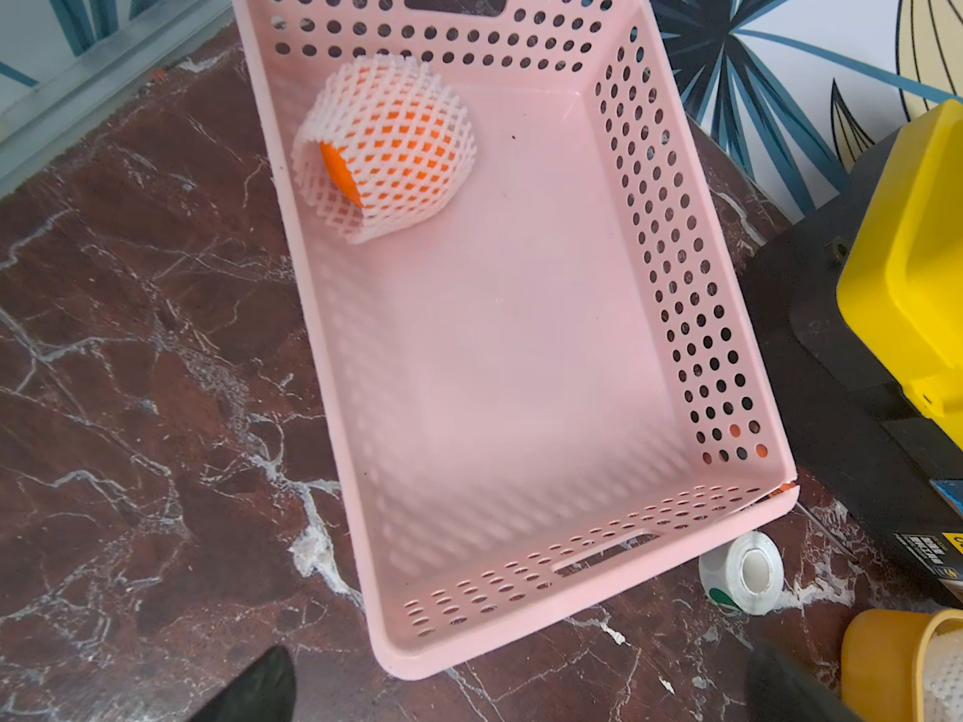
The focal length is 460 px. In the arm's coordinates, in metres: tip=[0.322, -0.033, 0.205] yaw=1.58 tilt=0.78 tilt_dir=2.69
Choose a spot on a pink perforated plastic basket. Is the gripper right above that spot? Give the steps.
Pink perforated plastic basket: at (573, 598)
Going straight down, the gripper lands at: (387, 565)
Error right in the picture ≈ 0.075 m
Error up in the picture ≈ -0.009 m
Picture right, in the arm's axes = (cos(yaw), sin(yaw)) = (cos(1.58), sin(1.58)) = (-0.009, 1.000)
Picture up, in the arm's axes = (-sin(yaw), cos(yaw)) = (-1.000, -0.009)
Move = error right · picture right + error up · picture up = 0.075 · (-0.009, 1.000) + (-0.009) · (-1.000, -0.009) = (0.008, 0.075) m
Target = tip + move = (0.322, -0.033) + (0.008, 0.075) = (0.330, 0.042) m
Length of the move = √(0.008² + 0.075²) = 0.075 m
Lined up (within 0.02 m)? 0.075 ≥ 0.02, so no
